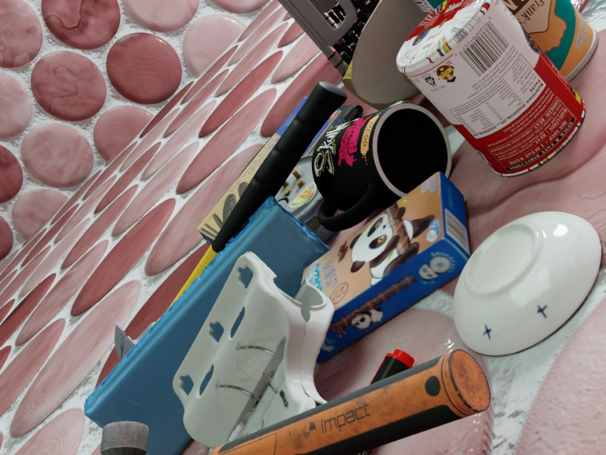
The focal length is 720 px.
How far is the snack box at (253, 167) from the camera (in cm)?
81.8
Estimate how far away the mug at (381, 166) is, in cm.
62.3
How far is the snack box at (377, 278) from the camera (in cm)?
54.9
